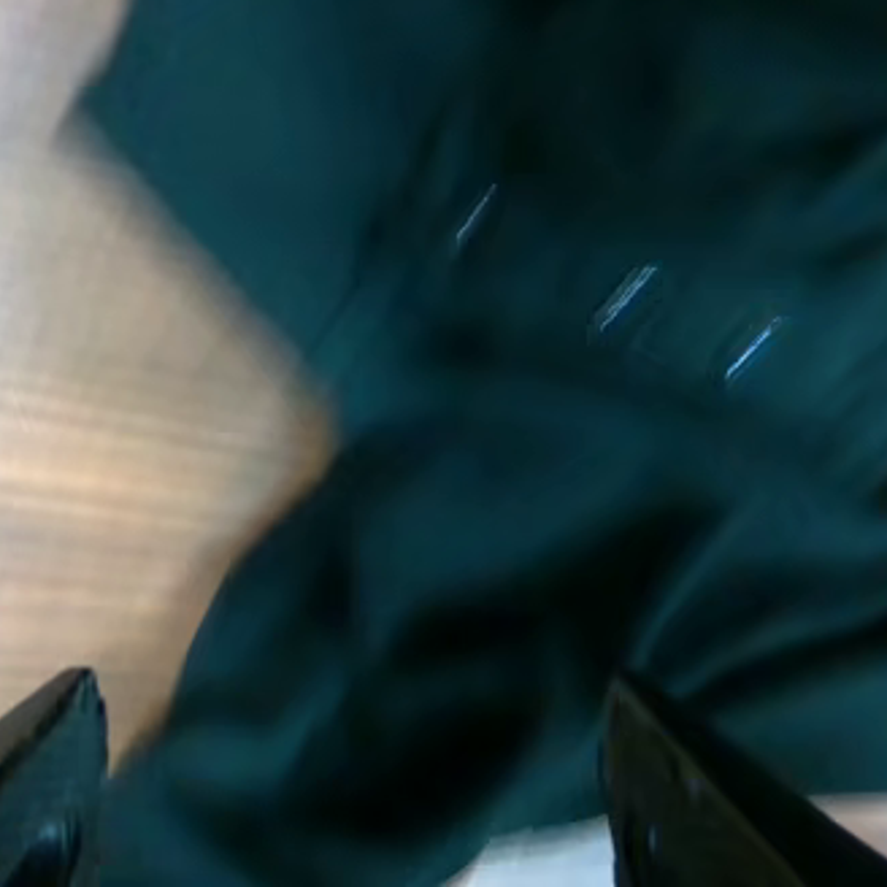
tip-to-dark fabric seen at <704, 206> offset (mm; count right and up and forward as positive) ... [+76, +26, +122]
